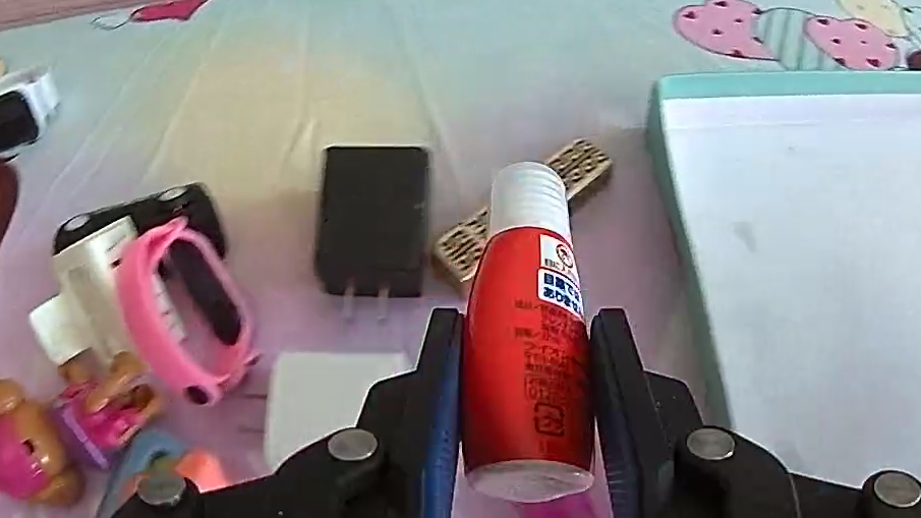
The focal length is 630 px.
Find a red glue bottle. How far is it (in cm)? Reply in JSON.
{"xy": [526, 356], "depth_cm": 10.3}
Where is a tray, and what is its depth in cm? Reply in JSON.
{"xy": [860, 223], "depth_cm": 24.7}
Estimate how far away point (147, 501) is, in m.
0.060
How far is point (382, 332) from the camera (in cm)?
21.7
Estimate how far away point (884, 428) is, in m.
0.190
